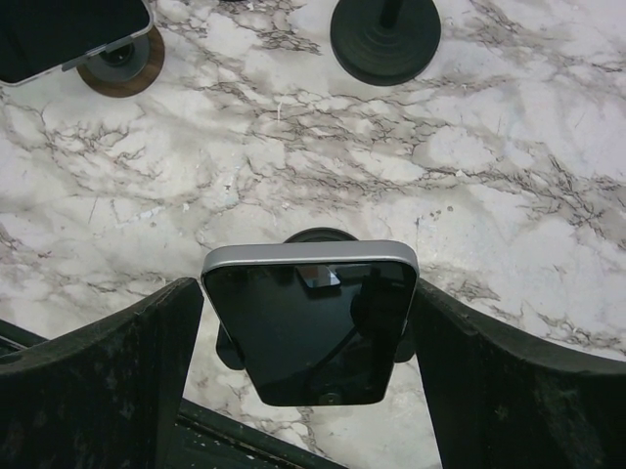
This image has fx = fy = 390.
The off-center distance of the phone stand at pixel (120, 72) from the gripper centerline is 19 centimetres left.
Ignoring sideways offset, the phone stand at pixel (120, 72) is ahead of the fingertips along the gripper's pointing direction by 30 centimetres.
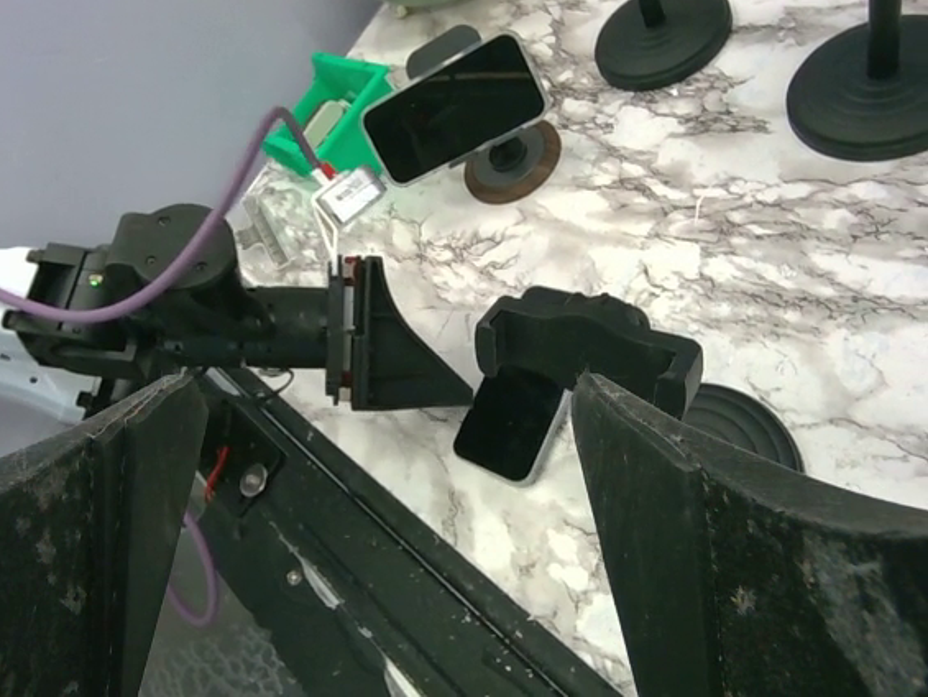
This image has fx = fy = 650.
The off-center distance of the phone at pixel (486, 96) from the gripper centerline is 7 centimetres right.
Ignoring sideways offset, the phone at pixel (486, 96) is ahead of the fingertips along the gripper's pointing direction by 38 centimetres.
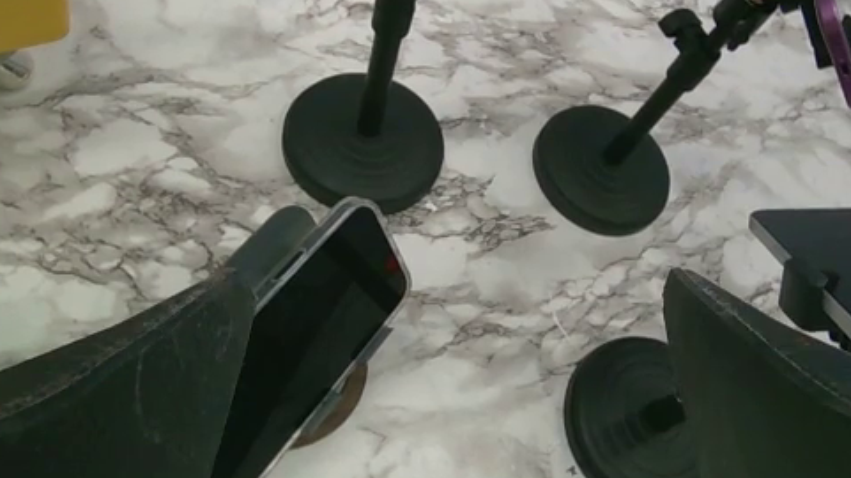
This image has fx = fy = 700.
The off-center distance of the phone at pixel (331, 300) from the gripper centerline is 7 centimetres left.
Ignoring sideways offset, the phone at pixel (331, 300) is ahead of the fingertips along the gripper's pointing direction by 9 centimetres.
